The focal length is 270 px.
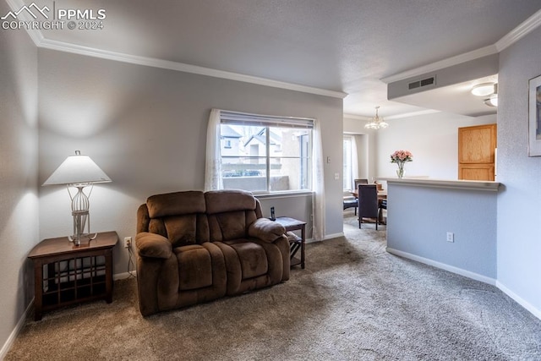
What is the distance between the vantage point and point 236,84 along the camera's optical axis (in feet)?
12.5

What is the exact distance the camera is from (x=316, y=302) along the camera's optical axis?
2.59 meters

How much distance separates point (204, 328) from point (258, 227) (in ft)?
4.01

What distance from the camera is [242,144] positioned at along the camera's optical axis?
4051mm

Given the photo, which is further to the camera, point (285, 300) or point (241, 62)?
point (241, 62)

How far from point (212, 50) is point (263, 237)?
2.13m

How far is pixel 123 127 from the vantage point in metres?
3.12

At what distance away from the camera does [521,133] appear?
8.36 feet

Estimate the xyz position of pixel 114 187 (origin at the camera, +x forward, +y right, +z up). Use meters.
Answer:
(3.09, -1.78, -0.08)

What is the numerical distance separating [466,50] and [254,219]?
309 centimetres

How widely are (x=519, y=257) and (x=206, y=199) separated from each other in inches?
128

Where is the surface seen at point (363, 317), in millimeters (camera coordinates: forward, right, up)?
(2326, 793, -1173)

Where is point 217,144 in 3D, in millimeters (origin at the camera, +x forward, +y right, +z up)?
(3584, -697, 480)

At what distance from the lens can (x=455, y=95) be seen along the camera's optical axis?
378 centimetres

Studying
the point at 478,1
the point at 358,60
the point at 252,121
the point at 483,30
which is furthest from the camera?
the point at 252,121

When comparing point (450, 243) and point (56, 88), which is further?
point (450, 243)

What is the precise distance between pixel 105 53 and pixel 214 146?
1.54 m

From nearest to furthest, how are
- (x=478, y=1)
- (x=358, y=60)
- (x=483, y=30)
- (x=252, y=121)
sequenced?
(x=478, y=1), (x=483, y=30), (x=358, y=60), (x=252, y=121)

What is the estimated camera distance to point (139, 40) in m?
2.73

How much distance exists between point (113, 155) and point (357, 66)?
3.17 metres

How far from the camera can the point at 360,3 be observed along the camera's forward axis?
212 centimetres

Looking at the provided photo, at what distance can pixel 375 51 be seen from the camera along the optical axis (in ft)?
9.97

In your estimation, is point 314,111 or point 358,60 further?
point 314,111
